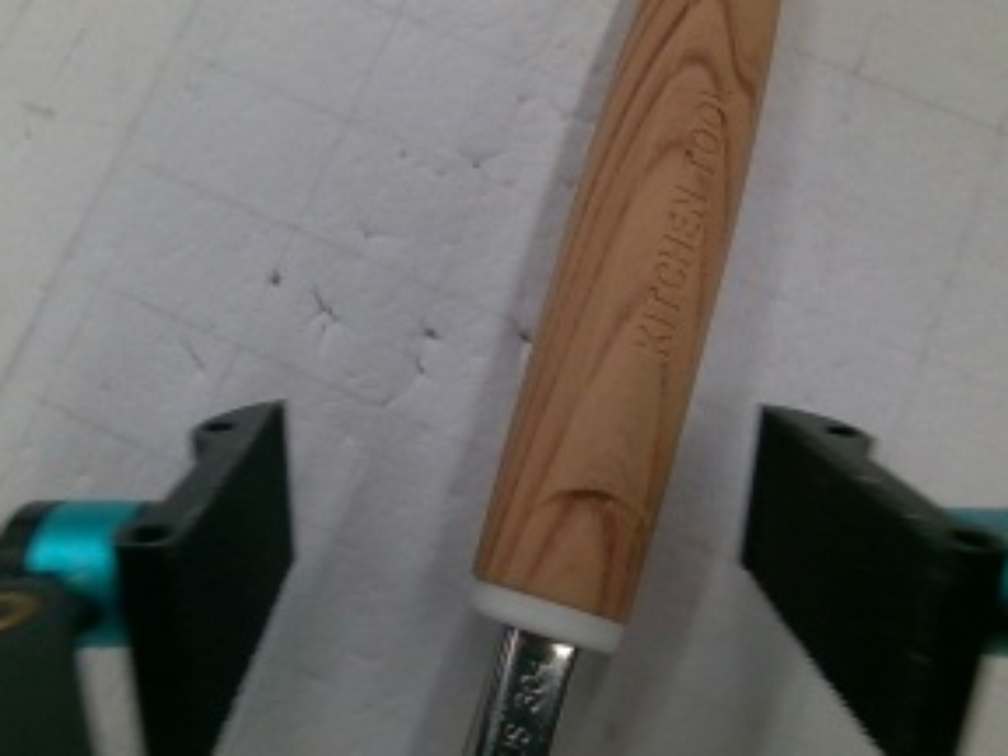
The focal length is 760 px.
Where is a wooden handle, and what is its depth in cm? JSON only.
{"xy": [624, 316], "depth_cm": 9.4}
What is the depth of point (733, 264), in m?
0.116
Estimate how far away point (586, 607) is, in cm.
8.9
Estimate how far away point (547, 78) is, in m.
0.120
